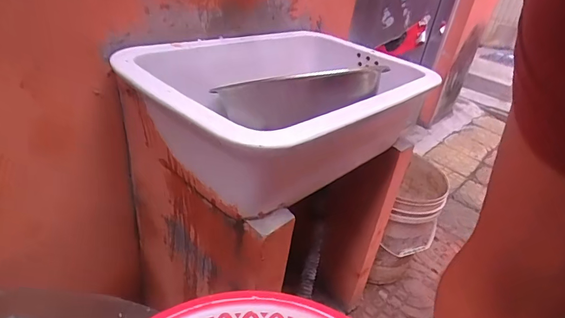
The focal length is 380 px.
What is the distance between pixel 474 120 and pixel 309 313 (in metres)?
2.315

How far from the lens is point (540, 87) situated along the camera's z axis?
0.226 m

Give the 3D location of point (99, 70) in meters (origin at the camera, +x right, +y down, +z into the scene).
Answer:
(-0.309, -0.150, 0.642)

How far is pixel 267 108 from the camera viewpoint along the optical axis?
64.4cm

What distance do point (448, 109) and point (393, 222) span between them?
1.441m

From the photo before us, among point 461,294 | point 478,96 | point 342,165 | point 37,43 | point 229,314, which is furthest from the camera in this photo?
point 478,96

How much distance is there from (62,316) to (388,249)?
0.870m

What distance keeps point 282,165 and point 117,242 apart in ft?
1.937

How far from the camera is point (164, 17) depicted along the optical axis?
685mm

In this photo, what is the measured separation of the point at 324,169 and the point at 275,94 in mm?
151

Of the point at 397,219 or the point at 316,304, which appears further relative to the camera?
the point at 397,219

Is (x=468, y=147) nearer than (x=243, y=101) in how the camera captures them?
No

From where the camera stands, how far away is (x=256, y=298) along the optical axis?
0.477m

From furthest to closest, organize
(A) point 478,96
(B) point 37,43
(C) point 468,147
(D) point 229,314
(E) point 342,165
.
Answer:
(A) point 478,96 → (C) point 468,147 → (E) point 342,165 → (B) point 37,43 → (D) point 229,314

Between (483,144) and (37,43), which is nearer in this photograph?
(37,43)

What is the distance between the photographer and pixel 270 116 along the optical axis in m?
0.664

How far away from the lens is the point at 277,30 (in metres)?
0.937

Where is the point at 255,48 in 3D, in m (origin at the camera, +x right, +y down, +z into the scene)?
(-0.058, -0.236, 0.808)

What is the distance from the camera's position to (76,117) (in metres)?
0.668

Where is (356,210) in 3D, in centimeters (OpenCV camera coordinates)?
(20.3, 14.1, 103.2)

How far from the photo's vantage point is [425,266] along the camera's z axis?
1391 millimetres

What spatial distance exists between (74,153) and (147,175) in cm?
13.5

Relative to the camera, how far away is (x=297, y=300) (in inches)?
18.82
